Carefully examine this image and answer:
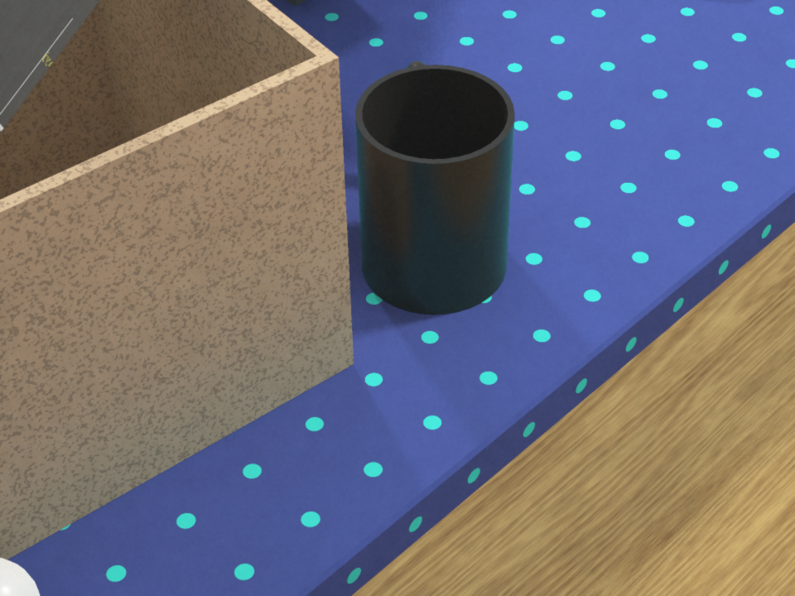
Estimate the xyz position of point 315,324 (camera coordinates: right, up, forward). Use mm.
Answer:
(-35, -11, 662)

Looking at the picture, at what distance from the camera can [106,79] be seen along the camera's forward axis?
2.519 feet

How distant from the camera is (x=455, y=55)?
864mm

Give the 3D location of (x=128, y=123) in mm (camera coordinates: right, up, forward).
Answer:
(-136, 88, 779)

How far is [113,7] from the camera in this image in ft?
2.376

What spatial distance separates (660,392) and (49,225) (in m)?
1.220

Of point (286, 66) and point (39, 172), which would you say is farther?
point (39, 172)

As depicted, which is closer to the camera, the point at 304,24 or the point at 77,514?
the point at 77,514

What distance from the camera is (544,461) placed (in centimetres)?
161.1

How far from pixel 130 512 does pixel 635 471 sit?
1029 millimetres

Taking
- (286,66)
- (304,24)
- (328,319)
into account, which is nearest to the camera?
(286,66)

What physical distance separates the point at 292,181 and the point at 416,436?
0.440 feet

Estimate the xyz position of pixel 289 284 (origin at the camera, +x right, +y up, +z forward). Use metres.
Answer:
(-0.045, 0.006, 0.635)

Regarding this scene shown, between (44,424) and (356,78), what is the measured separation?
0.330 meters

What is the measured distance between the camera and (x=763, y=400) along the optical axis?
166.7 cm

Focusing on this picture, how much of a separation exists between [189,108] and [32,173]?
0.114 m

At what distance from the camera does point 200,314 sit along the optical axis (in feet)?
2.006

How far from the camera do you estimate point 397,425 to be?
0.672 metres

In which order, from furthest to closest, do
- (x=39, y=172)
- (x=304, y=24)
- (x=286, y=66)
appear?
(x=304, y=24), (x=39, y=172), (x=286, y=66)

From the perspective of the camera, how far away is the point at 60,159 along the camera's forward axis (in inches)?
30.67

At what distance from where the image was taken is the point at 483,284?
2.349ft

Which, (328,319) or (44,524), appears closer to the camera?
(44,524)

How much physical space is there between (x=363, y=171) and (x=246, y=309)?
9.5 cm
